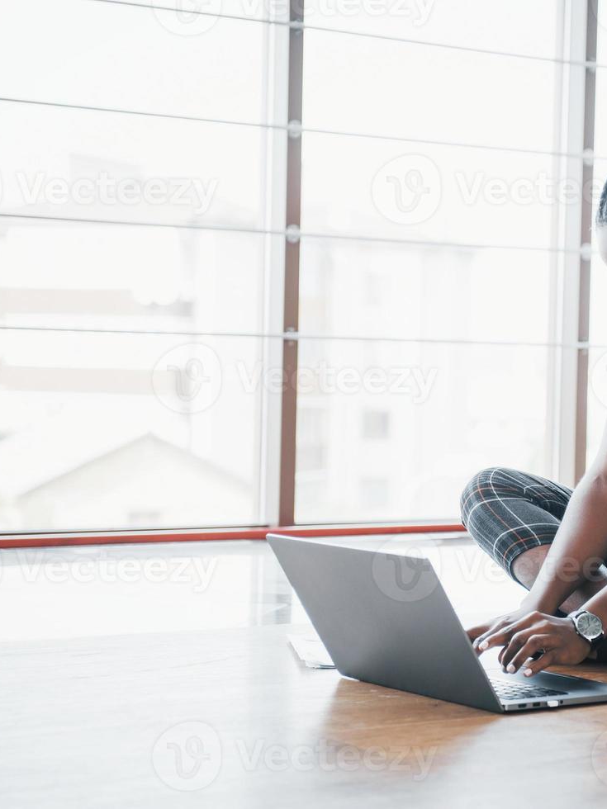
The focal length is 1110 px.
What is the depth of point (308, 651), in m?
1.654
